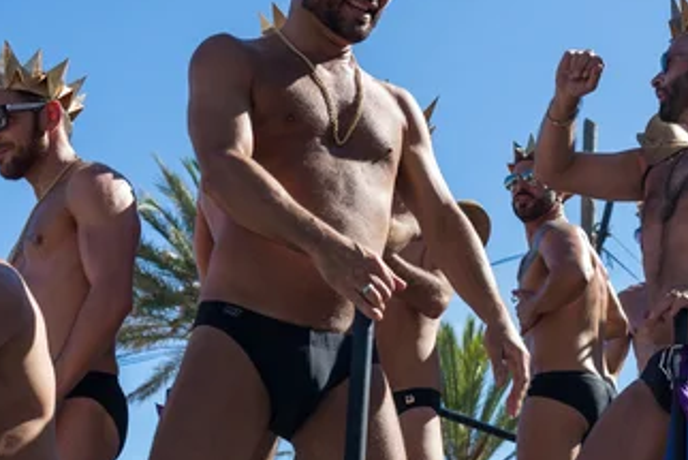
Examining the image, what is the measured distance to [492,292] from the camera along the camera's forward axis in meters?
5.14

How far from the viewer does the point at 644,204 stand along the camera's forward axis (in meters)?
6.07

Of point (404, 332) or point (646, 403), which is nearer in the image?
point (646, 403)

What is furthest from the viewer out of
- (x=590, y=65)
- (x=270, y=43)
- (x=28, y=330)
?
(x=590, y=65)

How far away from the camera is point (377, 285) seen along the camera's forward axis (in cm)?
420

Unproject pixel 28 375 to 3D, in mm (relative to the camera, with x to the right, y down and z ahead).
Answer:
(-712, 329, 3973)

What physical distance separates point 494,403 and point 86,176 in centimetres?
1725

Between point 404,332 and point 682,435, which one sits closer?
point 682,435

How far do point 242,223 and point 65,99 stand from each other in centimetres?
252

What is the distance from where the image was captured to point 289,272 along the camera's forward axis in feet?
15.7

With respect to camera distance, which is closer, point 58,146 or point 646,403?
point 646,403

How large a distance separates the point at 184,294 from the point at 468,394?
4.12 m

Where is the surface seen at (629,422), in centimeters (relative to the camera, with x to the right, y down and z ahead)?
(89, 60, 540)

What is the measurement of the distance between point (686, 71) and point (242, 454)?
8.21ft

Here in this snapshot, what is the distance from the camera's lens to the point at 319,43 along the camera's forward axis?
5078mm

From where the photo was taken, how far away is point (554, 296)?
294 inches

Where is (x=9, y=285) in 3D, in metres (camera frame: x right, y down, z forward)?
(-0.75, 0.12, 3.94)

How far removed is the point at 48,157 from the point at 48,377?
2.75m

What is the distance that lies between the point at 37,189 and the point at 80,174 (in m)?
0.33

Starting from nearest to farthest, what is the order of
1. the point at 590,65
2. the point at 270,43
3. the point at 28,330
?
the point at 28,330
the point at 270,43
the point at 590,65

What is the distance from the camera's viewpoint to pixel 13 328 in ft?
12.8

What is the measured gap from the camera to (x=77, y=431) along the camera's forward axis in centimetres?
600

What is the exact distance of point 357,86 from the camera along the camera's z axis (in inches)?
200
